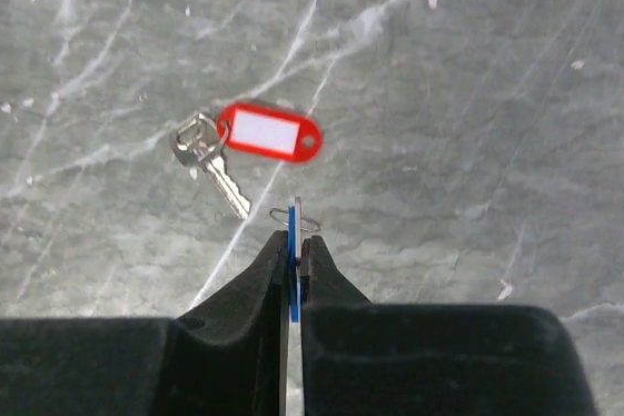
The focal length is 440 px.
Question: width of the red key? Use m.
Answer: 0.02

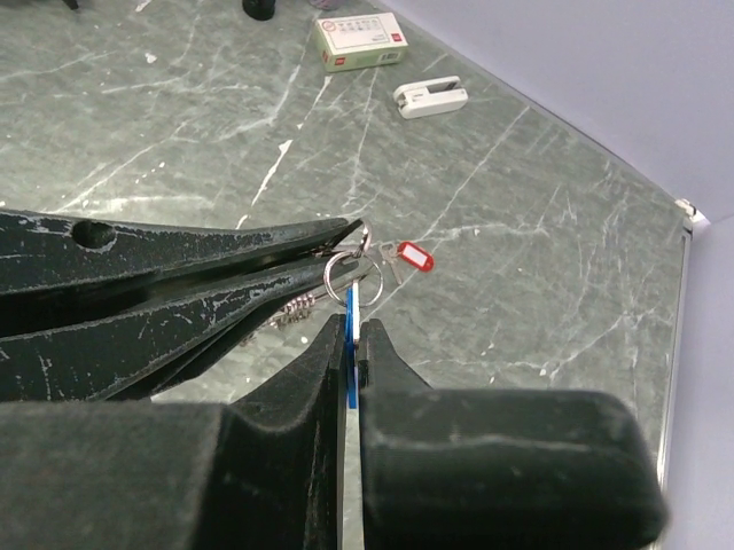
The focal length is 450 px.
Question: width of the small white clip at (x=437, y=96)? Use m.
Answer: 0.04

